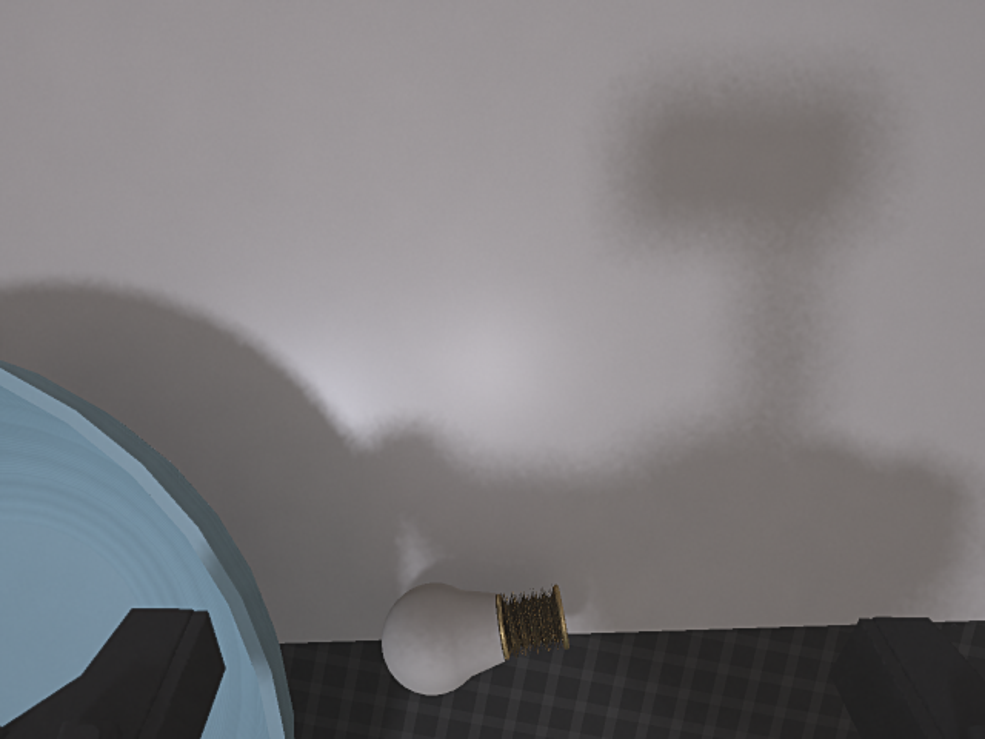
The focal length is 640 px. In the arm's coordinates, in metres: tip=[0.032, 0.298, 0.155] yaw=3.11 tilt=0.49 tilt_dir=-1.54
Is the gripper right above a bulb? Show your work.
Bulb: at (464, 633)
Where the gripper would land: (517, 503)
Gap right in the picture ≈ -0.013 m
Gap up in the picture ≈ -0.027 m
Picture right, in the arm's axes = (cos(yaw), sin(yaw)) = (cos(3.11), sin(3.11)) = (-1.000, 0.032)
Picture up, in the arm's axes = (-sin(yaw), cos(yaw)) = (-0.032, -1.000)
Move = gap right × picture right + gap up × picture up = -0.013 × (-1.000, 0.032) + (-0.027) × (-0.032, -1.000) = (0.014, 0.027) m
Goal = tip + move = (0.032, 0.298) + (0.014, 0.027) = (0.046, 0.325) m
Distance to move = √(0.014² + 0.027²) = 0.030 m
Lined up (within 0.02 m)? 0.030 ≥ 0.02, so no
